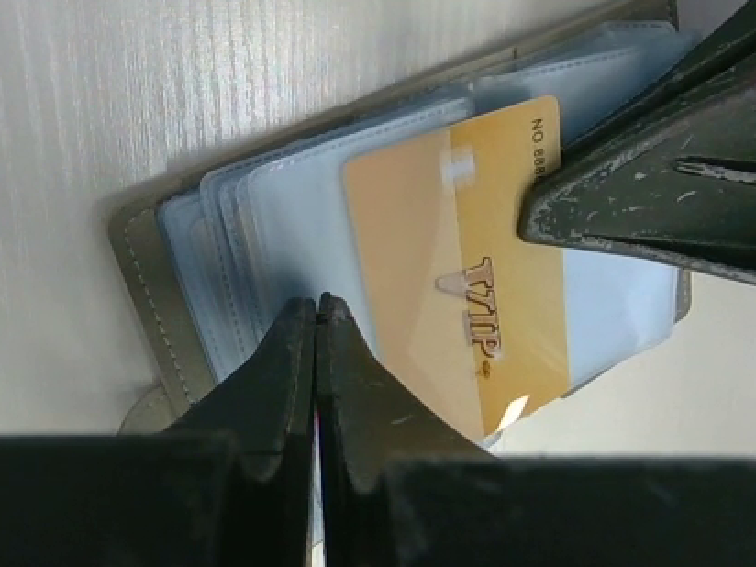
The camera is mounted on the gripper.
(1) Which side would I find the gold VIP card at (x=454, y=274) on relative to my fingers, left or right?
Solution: Right.
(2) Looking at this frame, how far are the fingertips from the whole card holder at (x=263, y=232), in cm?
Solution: 2.1 cm.
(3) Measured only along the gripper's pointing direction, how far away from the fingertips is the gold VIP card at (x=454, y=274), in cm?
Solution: 1.9 cm.
